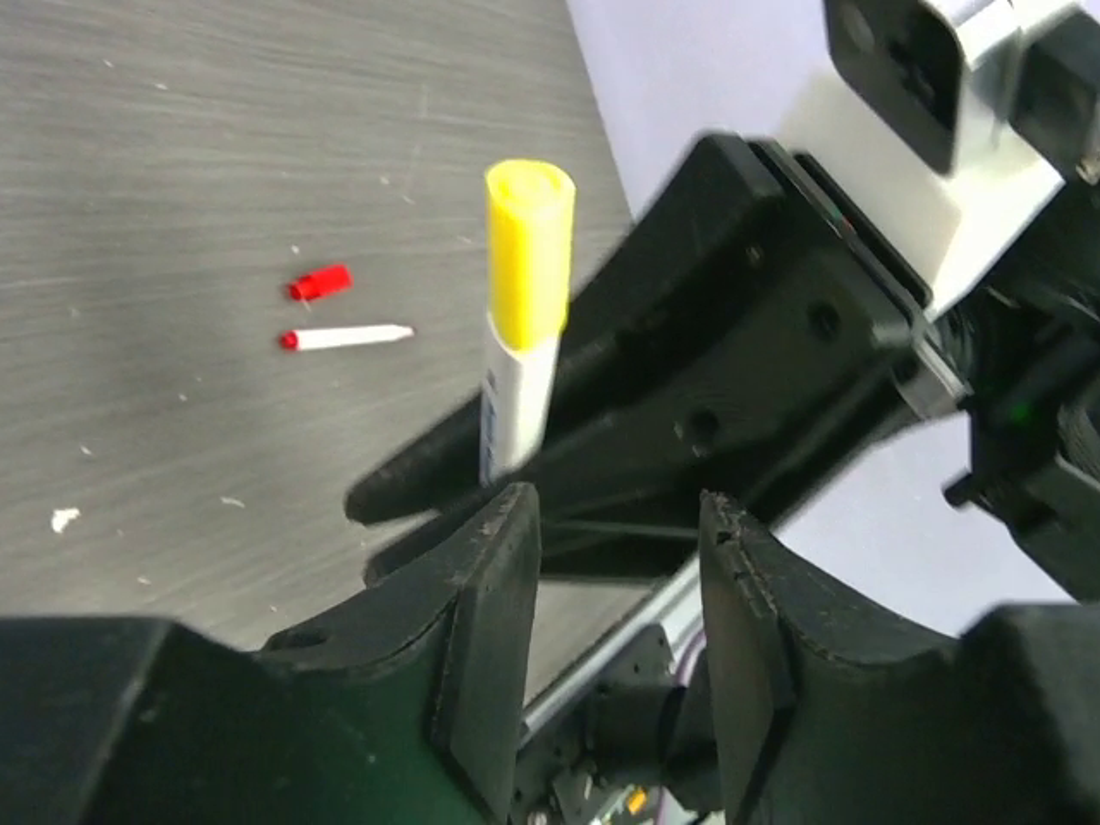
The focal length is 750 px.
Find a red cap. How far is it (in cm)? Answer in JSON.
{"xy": [327, 282], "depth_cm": 38.6}
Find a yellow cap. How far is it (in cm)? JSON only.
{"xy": [530, 188], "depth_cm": 10.5}
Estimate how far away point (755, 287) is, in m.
0.166
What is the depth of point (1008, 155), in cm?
14.0
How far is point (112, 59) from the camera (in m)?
0.327
